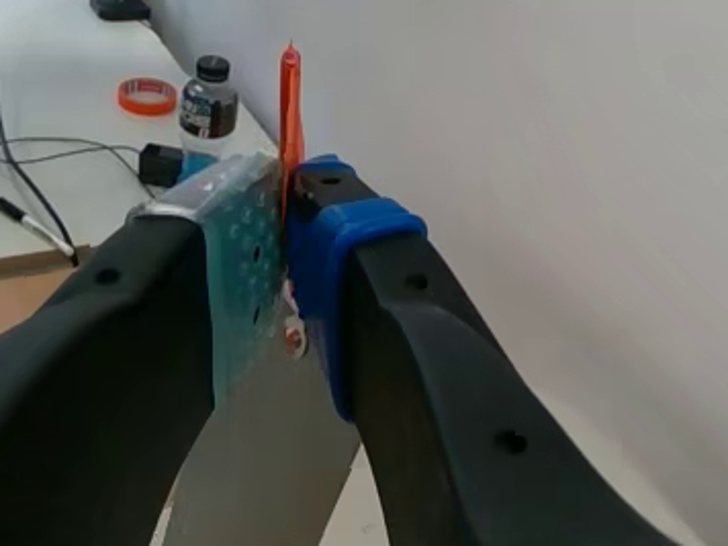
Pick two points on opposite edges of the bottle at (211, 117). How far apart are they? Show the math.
True size ≈ 6.6 cm
Edges: (180, 117), (236, 117)
Size in pixels = 236 - 180 = 56 px
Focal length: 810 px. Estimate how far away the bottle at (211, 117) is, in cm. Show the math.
Distance = focal length × true size / size in pixels = 810 × 6.6 / 56 = 95.5 cm
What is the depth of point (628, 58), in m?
0.69
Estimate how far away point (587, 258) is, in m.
0.77
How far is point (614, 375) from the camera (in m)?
0.76
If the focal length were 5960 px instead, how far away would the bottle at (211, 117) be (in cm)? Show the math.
Distance = focal length × true size / size in pixels = 5960 × 6.6 / 56 = 702.4 cm
